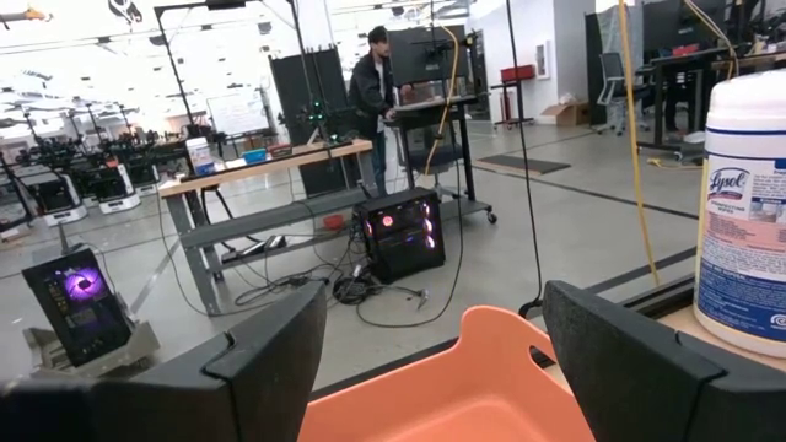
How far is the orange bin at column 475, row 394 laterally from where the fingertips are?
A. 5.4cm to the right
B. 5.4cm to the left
A.
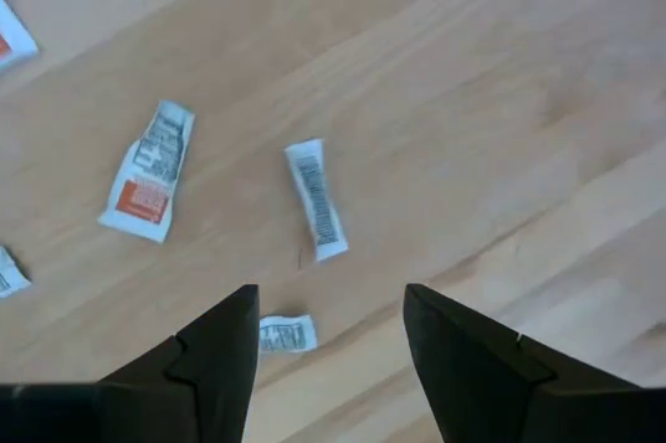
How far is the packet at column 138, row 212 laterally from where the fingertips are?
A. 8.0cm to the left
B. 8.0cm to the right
A.
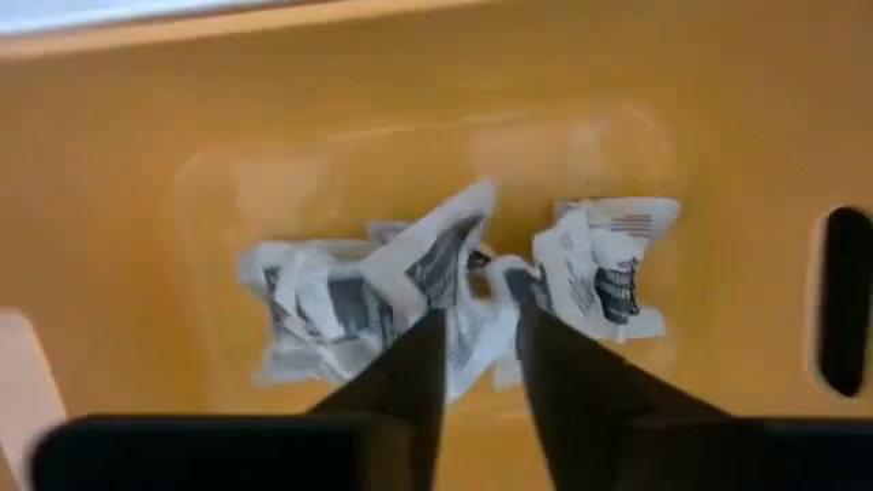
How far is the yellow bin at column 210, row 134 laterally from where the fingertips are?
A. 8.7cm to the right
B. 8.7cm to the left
B.
